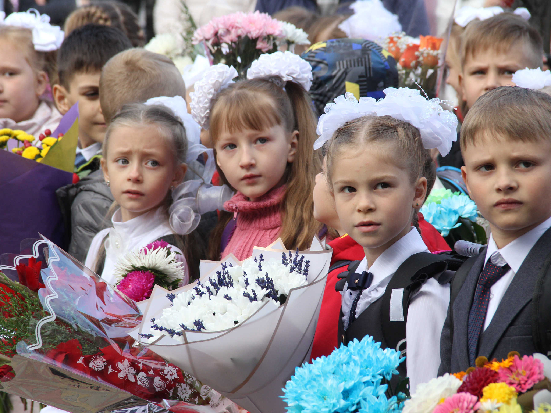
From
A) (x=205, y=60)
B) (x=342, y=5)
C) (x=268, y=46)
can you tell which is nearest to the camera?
(x=268, y=46)

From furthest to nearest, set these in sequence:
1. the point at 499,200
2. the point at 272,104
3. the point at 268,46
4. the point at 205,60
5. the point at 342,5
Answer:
the point at 342,5 > the point at 205,60 > the point at 268,46 > the point at 272,104 > the point at 499,200

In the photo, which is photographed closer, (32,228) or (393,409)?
(393,409)

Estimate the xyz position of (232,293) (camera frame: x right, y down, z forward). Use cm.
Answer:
(-12, 24, 335)

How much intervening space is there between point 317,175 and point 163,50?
5974mm

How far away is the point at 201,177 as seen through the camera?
21.2ft

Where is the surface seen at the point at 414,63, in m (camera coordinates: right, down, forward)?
(0.81, -0.84, 7.28)

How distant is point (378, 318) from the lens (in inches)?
148

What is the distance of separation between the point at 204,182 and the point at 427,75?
1.67 m

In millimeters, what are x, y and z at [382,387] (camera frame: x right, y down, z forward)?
(241, 409, 2798)

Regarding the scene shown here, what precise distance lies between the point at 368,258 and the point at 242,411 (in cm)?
66

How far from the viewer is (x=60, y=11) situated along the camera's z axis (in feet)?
45.6

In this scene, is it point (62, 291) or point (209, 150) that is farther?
point (209, 150)

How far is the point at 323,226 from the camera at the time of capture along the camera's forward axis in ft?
18.3

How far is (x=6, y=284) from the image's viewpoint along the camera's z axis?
375 cm

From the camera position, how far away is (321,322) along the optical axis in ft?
13.9

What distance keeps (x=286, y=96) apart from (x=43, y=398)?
105 inches

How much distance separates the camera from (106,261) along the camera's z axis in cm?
617

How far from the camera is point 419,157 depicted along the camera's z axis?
4.01 meters

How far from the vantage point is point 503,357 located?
10.3 feet

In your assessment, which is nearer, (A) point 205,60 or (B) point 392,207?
(B) point 392,207

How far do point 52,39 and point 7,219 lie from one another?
135 inches

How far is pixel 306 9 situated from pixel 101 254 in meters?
6.19
